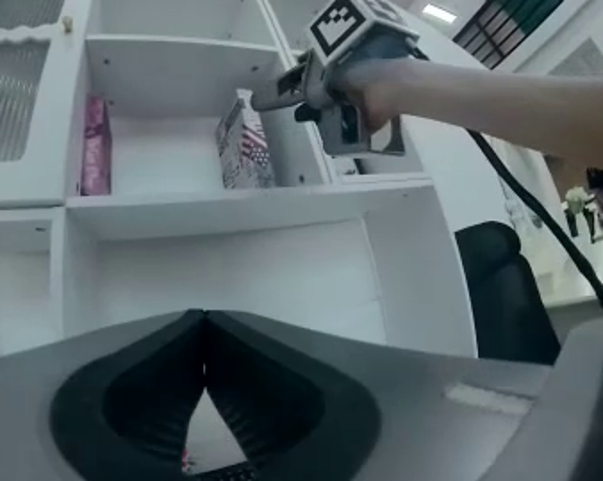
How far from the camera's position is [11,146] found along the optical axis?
0.193 m

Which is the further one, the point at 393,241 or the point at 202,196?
the point at 393,241

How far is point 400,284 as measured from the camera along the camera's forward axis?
725 millimetres

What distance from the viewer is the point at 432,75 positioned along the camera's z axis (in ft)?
0.697

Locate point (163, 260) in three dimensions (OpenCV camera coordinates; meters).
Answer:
(-0.285, 0.053, 0.524)

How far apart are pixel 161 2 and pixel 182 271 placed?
28.39 inches

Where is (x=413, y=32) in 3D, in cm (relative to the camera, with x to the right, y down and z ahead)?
(12.3, -18.7, 22.2)

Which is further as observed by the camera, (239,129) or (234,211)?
(239,129)

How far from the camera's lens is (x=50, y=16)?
0.740ft

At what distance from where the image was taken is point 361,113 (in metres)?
0.258

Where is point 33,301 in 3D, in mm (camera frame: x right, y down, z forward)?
(-511, 159, 368)

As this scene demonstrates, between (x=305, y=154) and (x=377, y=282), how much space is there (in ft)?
1.487

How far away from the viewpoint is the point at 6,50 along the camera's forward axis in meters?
0.183

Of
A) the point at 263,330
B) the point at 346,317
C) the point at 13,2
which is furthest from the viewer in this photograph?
the point at 346,317

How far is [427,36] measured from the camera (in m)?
1.437

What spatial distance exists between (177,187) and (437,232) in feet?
1.927

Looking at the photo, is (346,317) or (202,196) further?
(346,317)

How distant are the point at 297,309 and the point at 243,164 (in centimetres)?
35.9

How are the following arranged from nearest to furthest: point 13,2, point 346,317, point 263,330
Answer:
point 263,330 → point 13,2 → point 346,317

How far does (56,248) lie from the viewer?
0.225 m

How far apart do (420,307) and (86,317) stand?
2.275 ft

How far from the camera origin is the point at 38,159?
213 mm

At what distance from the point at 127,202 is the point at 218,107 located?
42.7 centimetres
